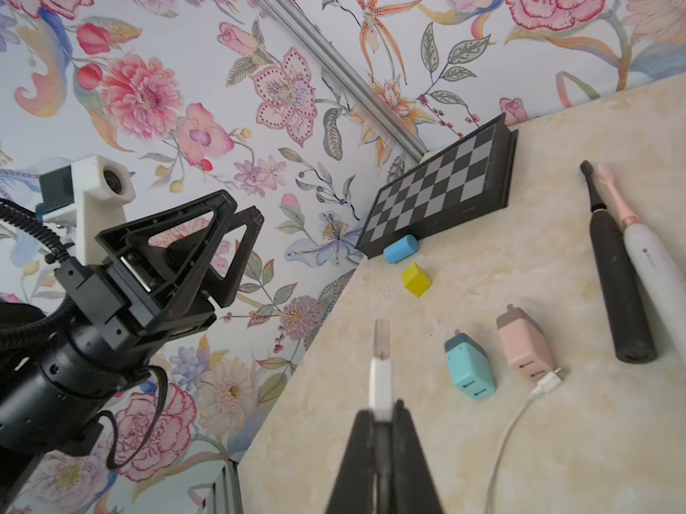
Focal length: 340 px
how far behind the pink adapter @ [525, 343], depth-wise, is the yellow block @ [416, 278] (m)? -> around 0.200 m
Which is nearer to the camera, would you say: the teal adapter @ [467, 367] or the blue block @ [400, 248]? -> the teal adapter
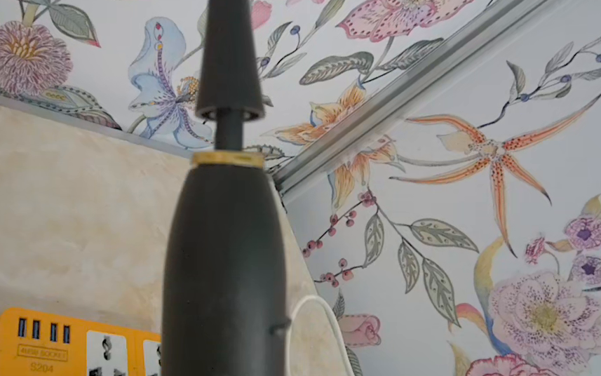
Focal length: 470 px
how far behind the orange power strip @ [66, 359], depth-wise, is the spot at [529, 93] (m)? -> around 0.372 m
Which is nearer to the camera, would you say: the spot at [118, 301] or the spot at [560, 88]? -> the spot at [118, 301]
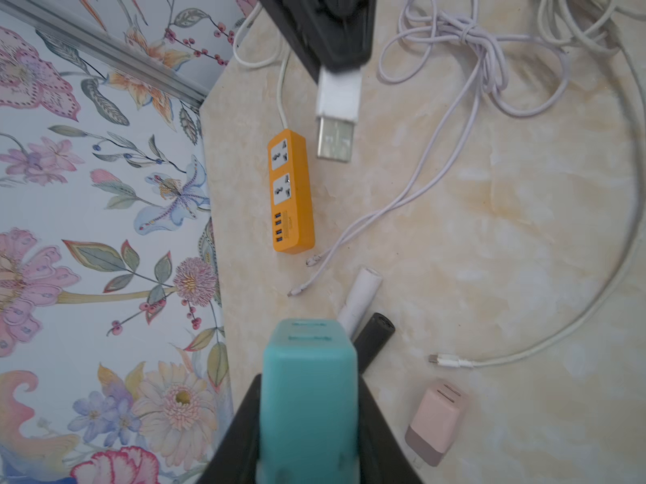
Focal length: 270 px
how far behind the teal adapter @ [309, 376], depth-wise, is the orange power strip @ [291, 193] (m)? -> around 0.282 m
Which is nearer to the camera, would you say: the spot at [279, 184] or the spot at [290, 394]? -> the spot at [290, 394]
